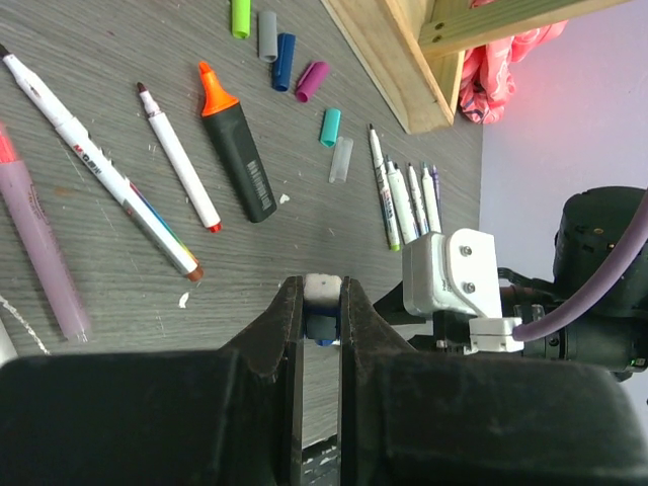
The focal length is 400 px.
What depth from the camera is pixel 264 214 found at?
0.26 m

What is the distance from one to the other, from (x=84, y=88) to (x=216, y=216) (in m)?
0.09

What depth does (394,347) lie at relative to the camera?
3.31 inches

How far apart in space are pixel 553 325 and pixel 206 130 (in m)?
0.21

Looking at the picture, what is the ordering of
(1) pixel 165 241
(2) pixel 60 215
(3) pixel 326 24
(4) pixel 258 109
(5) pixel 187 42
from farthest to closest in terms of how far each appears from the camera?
1. (3) pixel 326 24
2. (4) pixel 258 109
3. (5) pixel 187 42
4. (1) pixel 165 241
5. (2) pixel 60 215

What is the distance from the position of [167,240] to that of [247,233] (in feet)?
0.22

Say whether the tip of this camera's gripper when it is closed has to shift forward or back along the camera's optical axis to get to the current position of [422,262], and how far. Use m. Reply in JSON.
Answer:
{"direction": "forward", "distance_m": 0.053}

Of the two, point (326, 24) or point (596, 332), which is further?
point (326, 24)

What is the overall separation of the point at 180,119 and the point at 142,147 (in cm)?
3.0

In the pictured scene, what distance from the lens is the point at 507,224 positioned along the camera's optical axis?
2.397 ft

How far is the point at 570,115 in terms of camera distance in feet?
2.27

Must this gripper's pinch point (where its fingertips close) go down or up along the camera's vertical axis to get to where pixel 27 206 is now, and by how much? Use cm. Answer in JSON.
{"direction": "up", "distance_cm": 3.2}

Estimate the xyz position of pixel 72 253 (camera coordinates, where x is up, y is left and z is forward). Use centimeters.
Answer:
(-0.4, 11.4, 17.8)

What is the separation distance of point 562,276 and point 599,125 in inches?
22.98

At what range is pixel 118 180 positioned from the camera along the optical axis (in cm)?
18.6

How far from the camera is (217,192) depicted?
24.3 cm

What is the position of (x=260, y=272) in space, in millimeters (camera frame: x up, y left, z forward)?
(-20, 44, 274)

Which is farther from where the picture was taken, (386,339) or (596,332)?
(596,332)

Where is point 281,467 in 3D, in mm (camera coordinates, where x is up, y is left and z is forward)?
(-46, 9, 81)

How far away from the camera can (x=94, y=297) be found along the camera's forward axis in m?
0.19

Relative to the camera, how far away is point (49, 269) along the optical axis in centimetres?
16.2

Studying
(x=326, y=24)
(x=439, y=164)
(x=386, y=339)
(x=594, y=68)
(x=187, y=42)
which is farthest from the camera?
(x=594, y=68)

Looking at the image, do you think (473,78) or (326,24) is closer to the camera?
(326,24)

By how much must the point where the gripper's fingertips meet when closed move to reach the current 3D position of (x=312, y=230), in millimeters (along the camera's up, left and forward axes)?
(28, 8, 170)

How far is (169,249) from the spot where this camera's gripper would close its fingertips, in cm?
10.0

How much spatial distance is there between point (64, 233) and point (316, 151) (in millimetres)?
197

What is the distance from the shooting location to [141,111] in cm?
20.4
